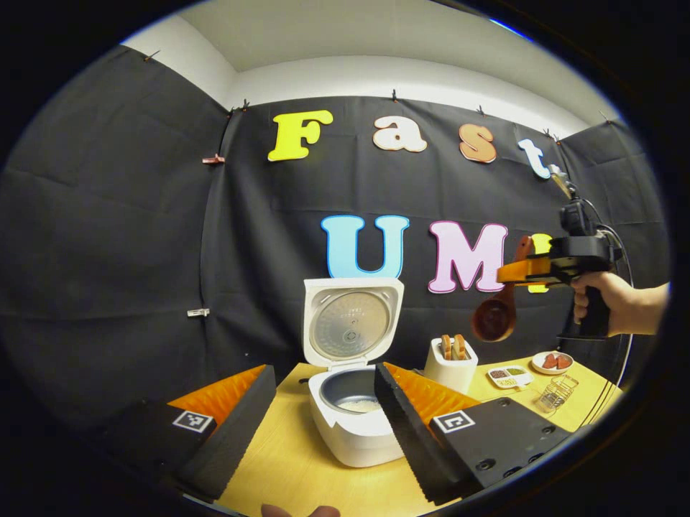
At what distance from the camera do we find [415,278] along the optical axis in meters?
0.827

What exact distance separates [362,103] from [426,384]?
1216mm

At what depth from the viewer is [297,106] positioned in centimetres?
89.4

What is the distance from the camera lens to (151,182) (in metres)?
0.542

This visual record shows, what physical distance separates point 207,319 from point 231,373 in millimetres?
293

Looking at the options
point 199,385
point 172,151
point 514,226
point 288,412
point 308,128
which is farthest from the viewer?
point 308,128

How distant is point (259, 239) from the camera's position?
2.801 ft

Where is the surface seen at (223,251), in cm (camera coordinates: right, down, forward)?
(-49.7, -3.3, 85.2)

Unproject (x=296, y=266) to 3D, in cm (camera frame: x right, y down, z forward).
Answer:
(-18.3, 3.2, 85.3)

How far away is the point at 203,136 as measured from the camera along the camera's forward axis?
76.0 centimetres

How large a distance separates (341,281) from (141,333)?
0.685m

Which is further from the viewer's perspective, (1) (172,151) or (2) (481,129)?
(2) (481,129)

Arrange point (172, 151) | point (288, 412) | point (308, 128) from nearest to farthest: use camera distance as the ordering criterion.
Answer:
point (288, 412), point (172, 151), point (308, 128)

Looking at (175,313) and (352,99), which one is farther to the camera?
(352,99)

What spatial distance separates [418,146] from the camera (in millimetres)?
844

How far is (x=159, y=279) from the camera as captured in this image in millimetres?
598

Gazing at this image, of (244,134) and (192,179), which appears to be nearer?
(192,179)

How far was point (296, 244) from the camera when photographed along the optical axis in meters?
0.861

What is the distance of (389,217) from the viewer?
838 millimetres

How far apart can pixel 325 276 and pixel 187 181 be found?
2.339ft

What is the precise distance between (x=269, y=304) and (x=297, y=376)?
334mm

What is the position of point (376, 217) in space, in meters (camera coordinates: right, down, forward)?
(0.118, -0.175, 0.841)

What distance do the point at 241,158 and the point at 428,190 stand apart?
839 millimetres
